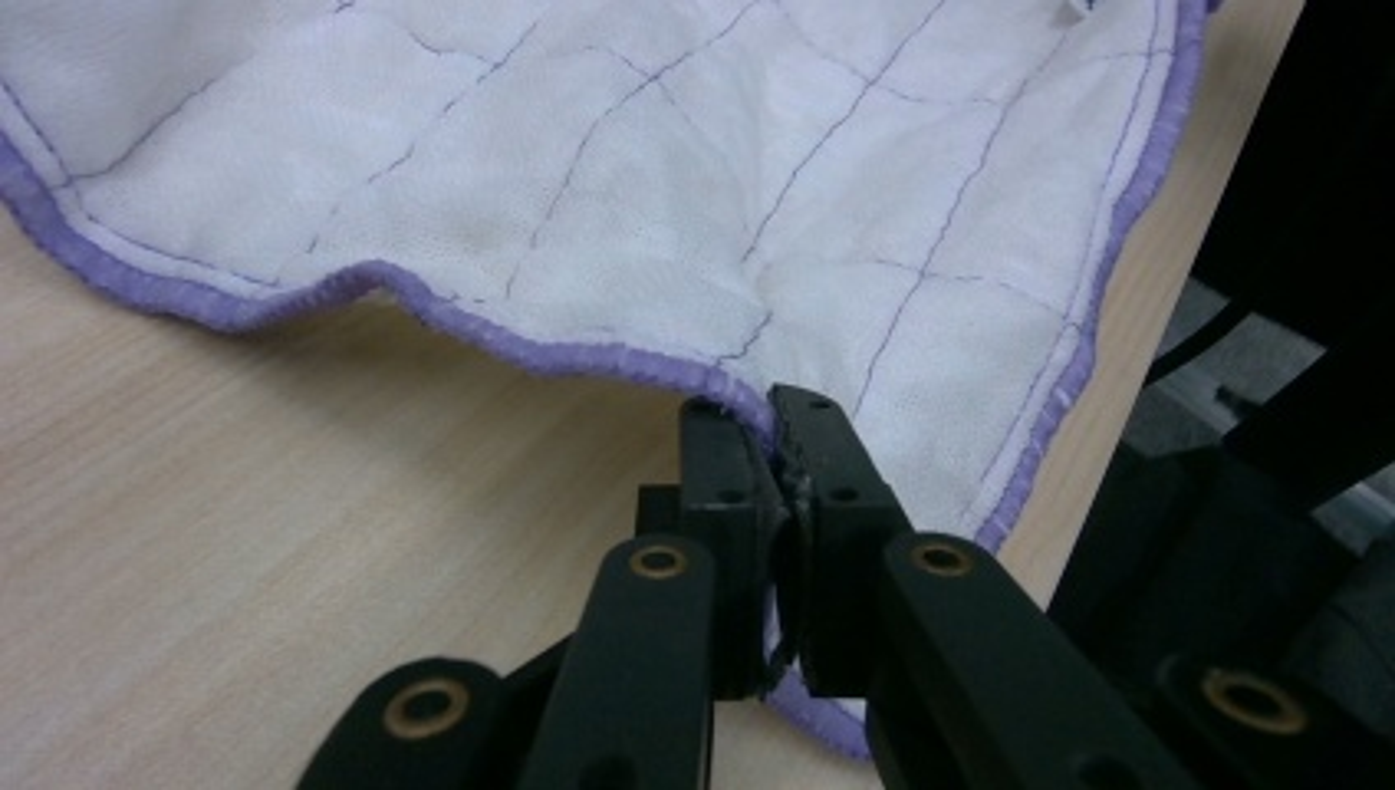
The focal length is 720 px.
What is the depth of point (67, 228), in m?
0.13
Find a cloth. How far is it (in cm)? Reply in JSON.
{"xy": [715, 199], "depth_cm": 16.6}
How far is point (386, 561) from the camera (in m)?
0.11
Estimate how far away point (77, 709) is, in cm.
9.3
